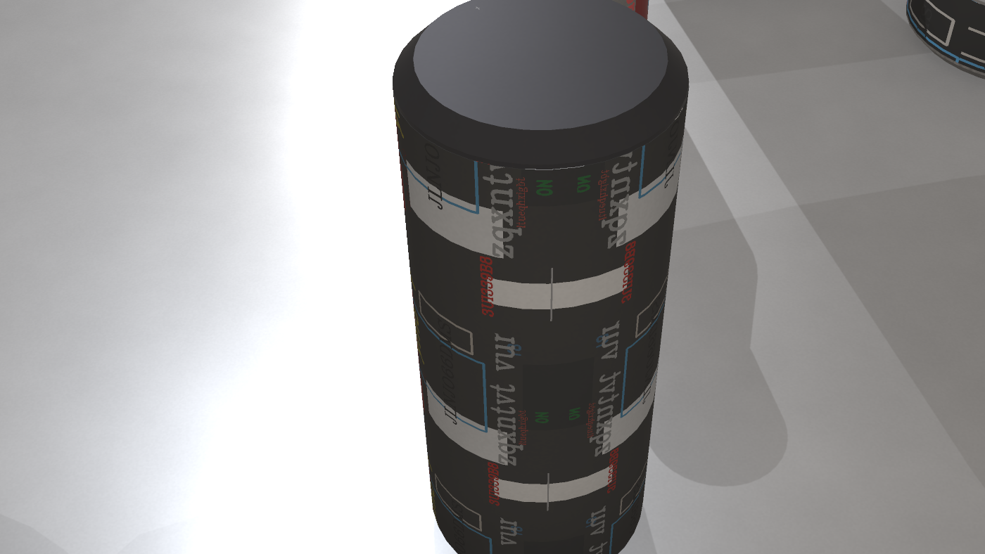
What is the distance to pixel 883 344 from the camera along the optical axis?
34.1 centimetres

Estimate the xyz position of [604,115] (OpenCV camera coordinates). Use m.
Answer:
(0.018, -0.027, 0.198)

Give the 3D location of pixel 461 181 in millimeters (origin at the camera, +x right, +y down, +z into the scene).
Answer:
(-5, -16, 203)

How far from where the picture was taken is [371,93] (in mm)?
436

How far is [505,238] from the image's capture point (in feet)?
0.681

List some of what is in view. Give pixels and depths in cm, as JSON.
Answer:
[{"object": "can", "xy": [539, 263], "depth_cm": 21.1}]

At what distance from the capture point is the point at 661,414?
32.4 centimetres

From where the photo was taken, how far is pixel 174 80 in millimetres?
445

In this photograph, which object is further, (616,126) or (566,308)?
(566,308)

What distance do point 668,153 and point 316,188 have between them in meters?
0.208

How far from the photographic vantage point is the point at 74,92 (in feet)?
1.445

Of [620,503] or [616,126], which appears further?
[620,503]

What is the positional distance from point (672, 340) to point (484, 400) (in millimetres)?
117

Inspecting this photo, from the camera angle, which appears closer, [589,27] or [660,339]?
[589,27]

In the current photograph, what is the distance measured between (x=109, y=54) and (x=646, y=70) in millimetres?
309

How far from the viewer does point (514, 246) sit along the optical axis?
20.8 cm

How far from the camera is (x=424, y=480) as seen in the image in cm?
31.0

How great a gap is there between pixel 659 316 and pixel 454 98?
0.224ft
